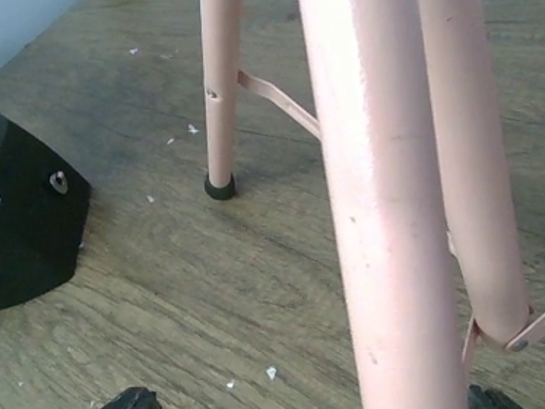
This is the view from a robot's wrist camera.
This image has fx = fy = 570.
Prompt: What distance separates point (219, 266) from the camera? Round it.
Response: 14 in

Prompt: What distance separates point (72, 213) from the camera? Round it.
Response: 17 in

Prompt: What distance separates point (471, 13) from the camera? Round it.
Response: 5 in

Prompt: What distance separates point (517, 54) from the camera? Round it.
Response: 14 in

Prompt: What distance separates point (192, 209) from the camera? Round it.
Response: 15 in

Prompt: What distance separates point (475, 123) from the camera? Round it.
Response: 6 in

